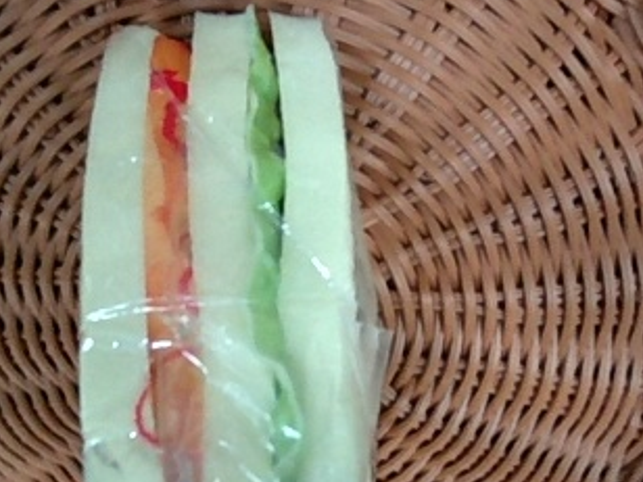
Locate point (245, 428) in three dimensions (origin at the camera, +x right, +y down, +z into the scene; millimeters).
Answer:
(-11, 28, 124)

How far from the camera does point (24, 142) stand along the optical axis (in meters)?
0.200

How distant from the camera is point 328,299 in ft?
0.428

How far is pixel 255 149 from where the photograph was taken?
135 millimetres

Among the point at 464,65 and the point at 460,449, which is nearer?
the point at 464,65

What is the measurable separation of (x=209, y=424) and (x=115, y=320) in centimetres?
2.2

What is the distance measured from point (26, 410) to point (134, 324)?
111 mm

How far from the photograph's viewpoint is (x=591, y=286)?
0.201 m

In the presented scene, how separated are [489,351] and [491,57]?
7.5 centimetres

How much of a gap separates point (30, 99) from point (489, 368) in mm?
133

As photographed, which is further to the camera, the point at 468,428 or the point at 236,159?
the point at 468,428

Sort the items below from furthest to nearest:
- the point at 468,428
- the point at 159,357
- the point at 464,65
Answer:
the point at 468,428, the point at 464,65, the point at 159,357

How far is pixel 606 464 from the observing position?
215mm

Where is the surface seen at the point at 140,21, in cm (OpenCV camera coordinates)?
(-4.2, -5.1, 19.0)

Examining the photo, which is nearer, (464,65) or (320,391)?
(320,391)

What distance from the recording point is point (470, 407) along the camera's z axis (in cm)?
21.4

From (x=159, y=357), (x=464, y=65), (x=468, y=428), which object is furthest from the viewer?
(x=468, y=428)

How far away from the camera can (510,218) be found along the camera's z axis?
198 mm

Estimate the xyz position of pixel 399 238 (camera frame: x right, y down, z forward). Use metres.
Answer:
(0.020, -0.001, 0.202)

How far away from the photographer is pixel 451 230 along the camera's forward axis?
20.0 cm

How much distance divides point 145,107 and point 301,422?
2.29 inches

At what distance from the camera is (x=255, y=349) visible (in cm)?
12.7
